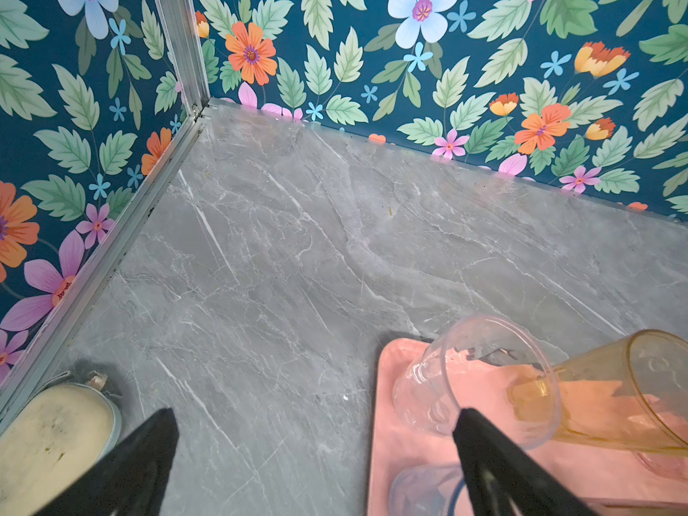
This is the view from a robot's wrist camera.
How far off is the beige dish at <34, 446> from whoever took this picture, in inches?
Its depth is about 8.0 inches.
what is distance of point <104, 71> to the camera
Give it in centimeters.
Point <104, 71> sits about 33.8 centimeters away.
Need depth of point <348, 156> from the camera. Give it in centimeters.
About 49.4 centimeters.
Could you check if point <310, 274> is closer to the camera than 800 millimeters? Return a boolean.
True
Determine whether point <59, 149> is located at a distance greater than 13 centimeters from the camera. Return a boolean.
True
